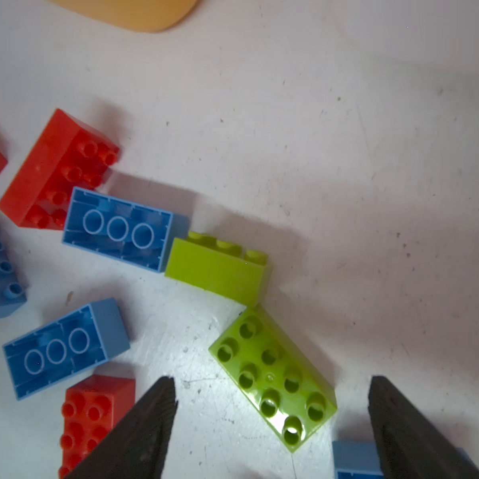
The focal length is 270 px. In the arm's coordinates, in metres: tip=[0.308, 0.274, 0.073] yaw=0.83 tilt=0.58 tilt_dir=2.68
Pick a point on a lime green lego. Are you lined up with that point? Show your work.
Lime green lego: at (287, 390)
Where the gripper would land: (281, 350)
Gap right in the image ~ 0.003 m
Gap up in the image ~ -0.017 m
Image right, in the arm's axes = (cos(yaw), sin(yaw)) = (cos(0.83), sin(0.83)) = (0.675, 0.738)
Image up, in the arm's axes = (-sin(yaw), cos(yaw)) = (-0.738, 0.675)
Move = gap right * image right + gap up * image up = 0.003 * (0.675, 0.738) + (-0.017) * (-0.738, 0.675) = (0.015, -0.009) m
Goal = tip + move = (0.308, 0.274) + (0.015, -0.009) = (0.323, 0.265) m
Length of the move = sqrt(0.015**2 + (-0.009)**2) = 0.017 m
Lined up (within 0.02 m)? 0.017 < 0.02, so yes
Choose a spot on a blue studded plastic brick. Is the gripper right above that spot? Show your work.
Blue studded plastic brick: at (127, 232)
Where the gripper would land: (281, 350)
Gap right in the image ~ -0.084 m
Gap up in the image ~ 0.058 m
Image right, in the arm's axes = (cos(yaw), sin(yaw)) = (cos(0.83), sin(0.83)) = (0.675, 0.738)
Image up, in the arm's axes = (-sin(yaw), cos(yaw)) = (-0.738, 0.675)
Move = gap right * image right + gap up * image up = -0.084 * (0.675, 0.738) + 0.058 * (-0.738, 0.675) = (-0.100, -0.023) m
Goal = tip + move = (0.308, 0.274) + (-0.100, -0.023) = (0.208, 0.251) m
Length of the move = sqrt((-0.100)**2 + (-0.023)**2) = 0.103 m
Lined up (within 0.02 m)? 0.103 >= 0.02, so no
